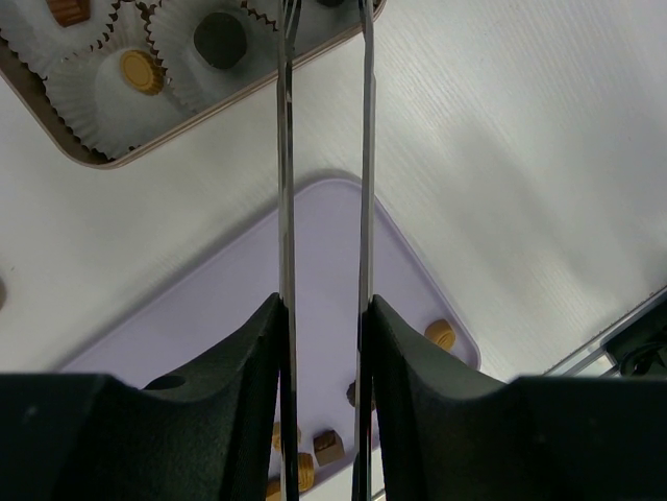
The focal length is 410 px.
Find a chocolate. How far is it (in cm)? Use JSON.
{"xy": [221, 42], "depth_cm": 23.1}
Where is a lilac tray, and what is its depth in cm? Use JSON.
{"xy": [202, 308], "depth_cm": 29.8}
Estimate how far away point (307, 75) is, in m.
0.254
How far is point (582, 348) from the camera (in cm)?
36.2
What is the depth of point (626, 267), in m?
0.338
